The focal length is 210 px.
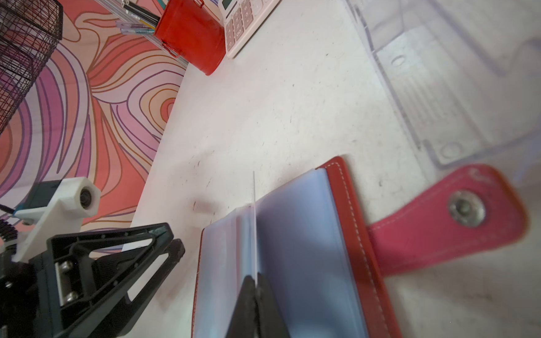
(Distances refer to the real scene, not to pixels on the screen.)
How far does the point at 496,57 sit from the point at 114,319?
28.4 centimetres

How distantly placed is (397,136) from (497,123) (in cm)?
3.4

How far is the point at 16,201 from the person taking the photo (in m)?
0.38

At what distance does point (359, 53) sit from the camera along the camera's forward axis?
0.15m

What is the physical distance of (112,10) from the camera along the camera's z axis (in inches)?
21.42

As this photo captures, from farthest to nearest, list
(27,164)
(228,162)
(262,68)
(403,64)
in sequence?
(27,164)
(262,68)
(228,162)
(403,64)

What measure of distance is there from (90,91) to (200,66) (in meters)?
0.33

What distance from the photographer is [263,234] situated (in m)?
0.14

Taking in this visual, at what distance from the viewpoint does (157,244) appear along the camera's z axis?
0.16m

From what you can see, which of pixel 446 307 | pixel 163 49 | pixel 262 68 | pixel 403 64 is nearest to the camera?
pixel 446 307

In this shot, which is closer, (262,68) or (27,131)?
(262,68)

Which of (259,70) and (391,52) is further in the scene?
(259,70)

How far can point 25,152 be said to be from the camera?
39.7 centimetres

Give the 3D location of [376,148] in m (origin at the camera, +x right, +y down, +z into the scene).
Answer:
(0.058, -0.011, 0.122)

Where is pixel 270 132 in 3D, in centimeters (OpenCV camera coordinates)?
(-0.2, -3.3, 19.8)

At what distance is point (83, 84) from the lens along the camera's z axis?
483 millimetres

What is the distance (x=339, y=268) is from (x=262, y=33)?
0.30m

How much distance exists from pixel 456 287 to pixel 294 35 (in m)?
0.23

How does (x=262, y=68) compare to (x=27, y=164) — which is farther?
(x=27, y=164)

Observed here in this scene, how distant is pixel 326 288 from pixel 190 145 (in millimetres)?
315

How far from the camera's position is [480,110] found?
0.10 m

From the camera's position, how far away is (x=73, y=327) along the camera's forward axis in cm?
11.3

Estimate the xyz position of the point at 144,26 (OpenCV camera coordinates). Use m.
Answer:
(-0.234, -0.247, 0.360)
